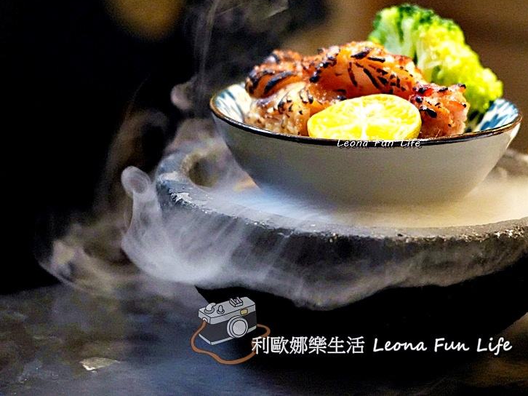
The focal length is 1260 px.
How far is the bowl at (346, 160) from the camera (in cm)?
47.3
